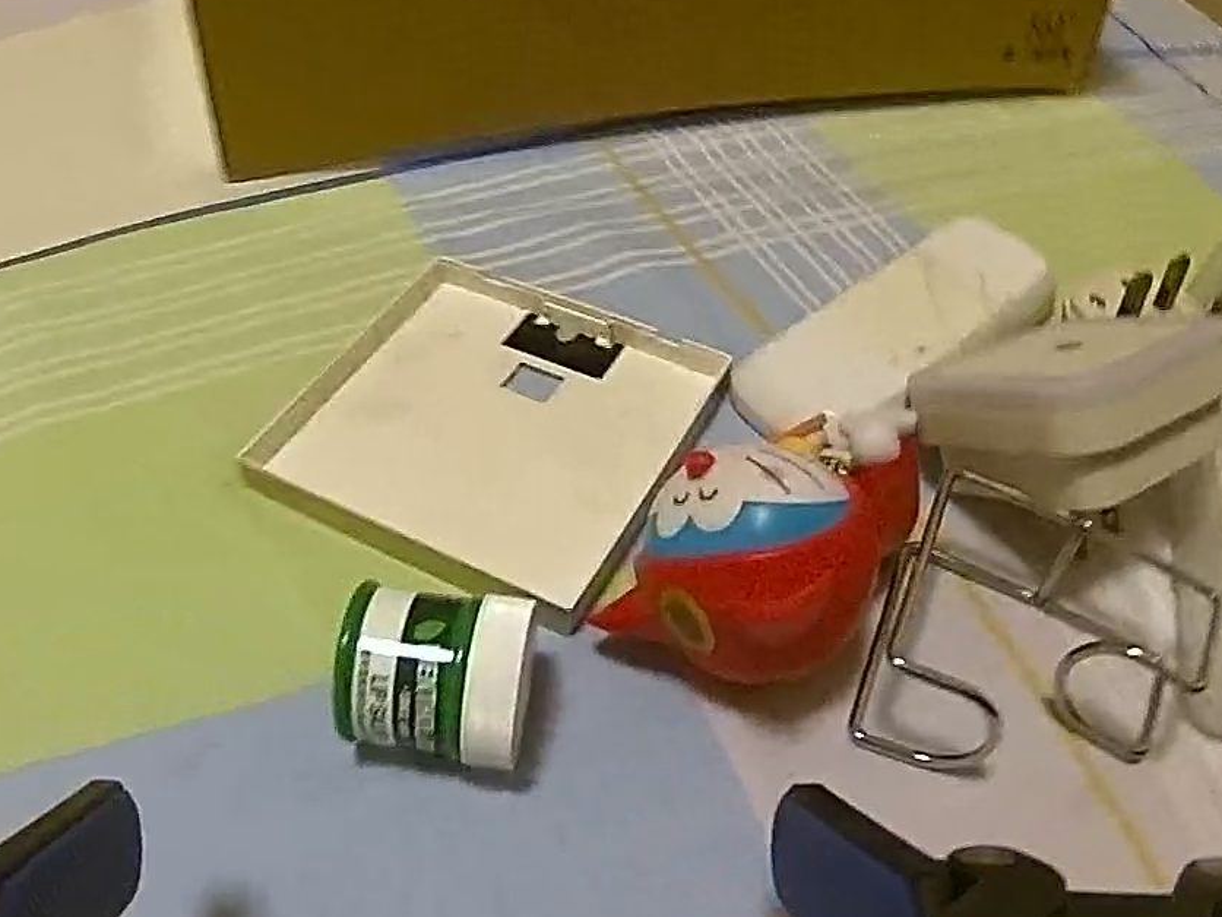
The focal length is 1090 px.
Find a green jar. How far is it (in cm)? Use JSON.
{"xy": [434, 680], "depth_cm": 18.5}
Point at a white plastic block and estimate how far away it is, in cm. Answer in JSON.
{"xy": [1070, 402], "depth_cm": 18.8}
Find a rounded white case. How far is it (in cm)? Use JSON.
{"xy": [895, 322], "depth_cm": 25.8}
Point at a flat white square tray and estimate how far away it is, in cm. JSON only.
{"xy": [486, 432], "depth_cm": 25.9}
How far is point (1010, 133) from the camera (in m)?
0.346
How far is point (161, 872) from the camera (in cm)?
19.2
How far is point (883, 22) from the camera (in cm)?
32.5
